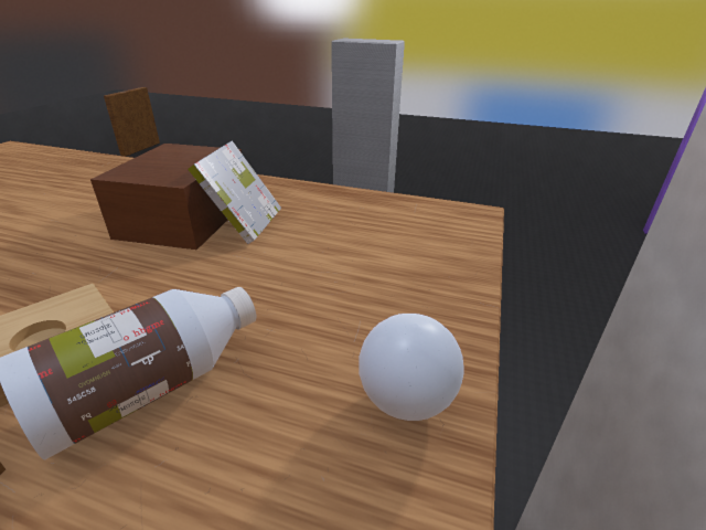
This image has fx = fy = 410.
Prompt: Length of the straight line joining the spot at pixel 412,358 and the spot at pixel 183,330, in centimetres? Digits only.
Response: 14

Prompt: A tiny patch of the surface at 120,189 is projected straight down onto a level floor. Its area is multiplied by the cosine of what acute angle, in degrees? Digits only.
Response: 90

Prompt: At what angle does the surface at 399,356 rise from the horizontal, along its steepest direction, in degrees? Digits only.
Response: 38

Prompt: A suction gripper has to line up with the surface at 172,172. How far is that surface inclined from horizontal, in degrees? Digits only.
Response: 0

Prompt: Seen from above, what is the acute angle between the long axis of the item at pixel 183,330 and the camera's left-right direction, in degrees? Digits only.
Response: 43

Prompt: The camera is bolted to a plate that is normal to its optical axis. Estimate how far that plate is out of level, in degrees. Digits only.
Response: 58

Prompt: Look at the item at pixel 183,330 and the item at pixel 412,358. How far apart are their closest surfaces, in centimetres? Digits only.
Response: 9

